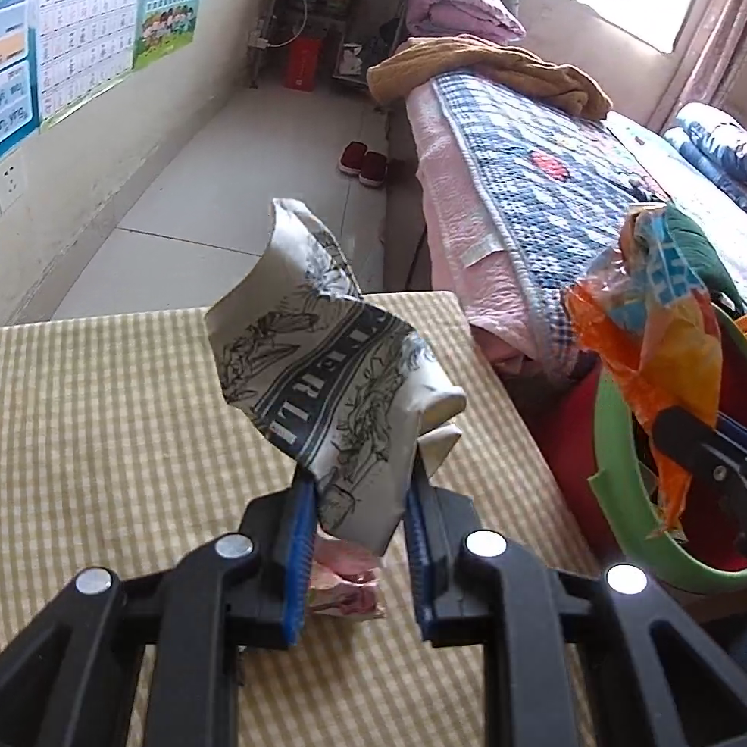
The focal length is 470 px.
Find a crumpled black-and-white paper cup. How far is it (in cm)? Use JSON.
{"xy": [335, 395], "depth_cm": 10.7}
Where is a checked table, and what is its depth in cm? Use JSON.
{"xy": [25, 441], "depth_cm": 24.9}
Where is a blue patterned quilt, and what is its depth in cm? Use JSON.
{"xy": [555, 168], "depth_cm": 71.3}
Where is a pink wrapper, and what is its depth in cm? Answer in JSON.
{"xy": [347, 589], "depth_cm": 21.7}
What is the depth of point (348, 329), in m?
0.109
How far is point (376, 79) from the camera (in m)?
1.240
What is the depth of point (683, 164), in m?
1.414
